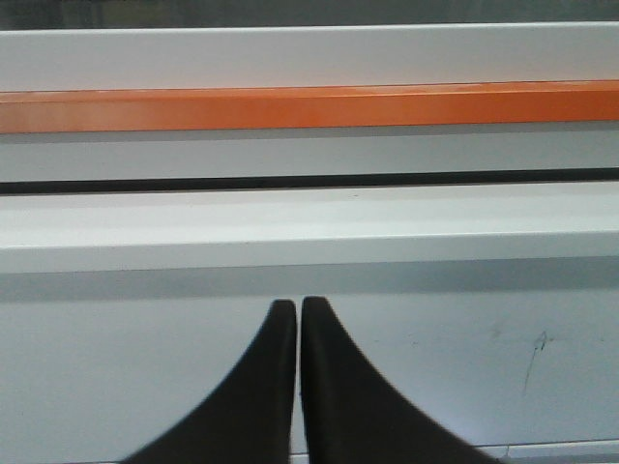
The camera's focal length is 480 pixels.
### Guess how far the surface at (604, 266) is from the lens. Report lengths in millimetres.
318 millimeters

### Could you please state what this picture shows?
The picture shows a dark two-fingered gripper in front of a pale structure with horizontal white, grey, orange and black bands.

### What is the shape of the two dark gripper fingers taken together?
Roughly triangular, tapering upwards

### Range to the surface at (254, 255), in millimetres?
296 millimeters

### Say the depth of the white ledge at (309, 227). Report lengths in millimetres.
299 millimeters

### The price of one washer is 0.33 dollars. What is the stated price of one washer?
0.33 dollars

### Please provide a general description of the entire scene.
The photo shows a pale grey and white surface crossed by several horizontal bands, including an orange strip and a thin black strip. Two dark, pointed gripper fingers rise from the bottom edge and nearly meet along their inner edges. Some faint scuff marks are visible on the pale surface at the lower right.

